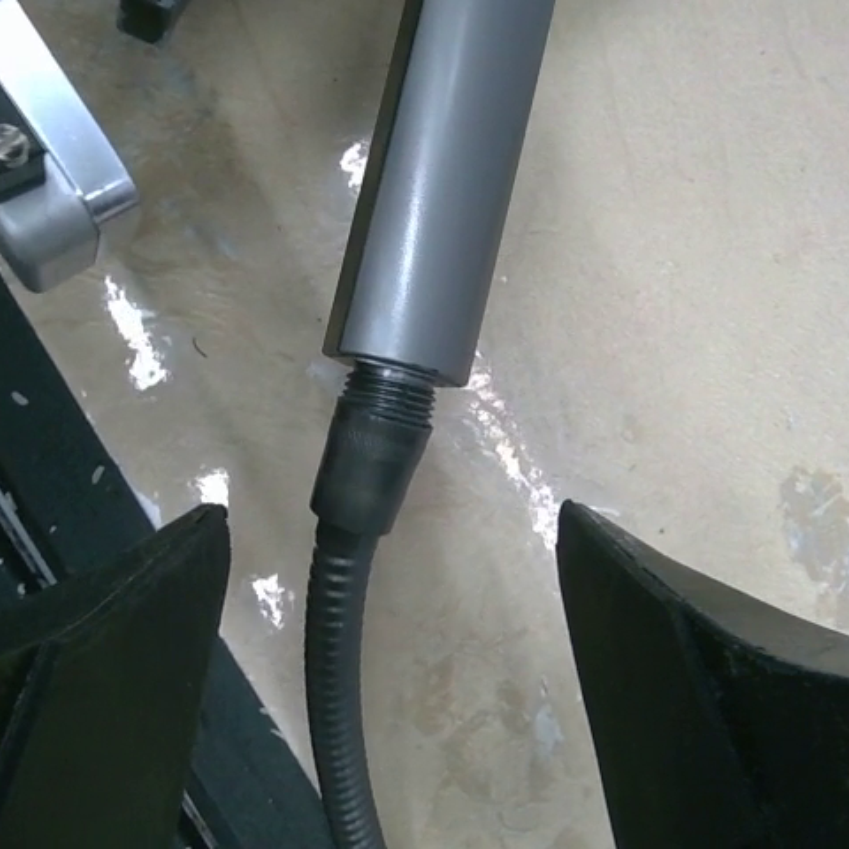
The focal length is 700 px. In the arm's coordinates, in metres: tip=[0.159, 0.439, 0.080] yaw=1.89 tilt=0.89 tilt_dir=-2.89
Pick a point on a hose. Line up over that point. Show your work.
Hose: pixel (381, 416)
Going straight down, the gripper lands at: (391, 519)
Offset right in the picture ≈ -0.003 m
Offset up in the picture ≈ 0.022 m
Picture right, in the arm's axes = (cos(yaw), sin(yaw)) = (cos(1.89), sin(1.89)) = (-0.314, 0.949)
Picture up, in the arm's axes = (-sin(yaw), cos(yaw)) = (-0.949, -0.314)
Move = offset right × picture right + offset up × picture up = -0.003 × (-0.314, 0.949) + 0.022 × (-0.949, -0.314) = (-0.020, -0.010) m
Goal = tip + move = (0.159, 0.439) + (-0.020, -0.010) = (0.139, 0.429) m
Distance to move = √((-0.020)² + (-0.010)²) = 0.022 m
Lined up to begin with (within 0.02 m)? 0.022 ≥ 0.02, so no
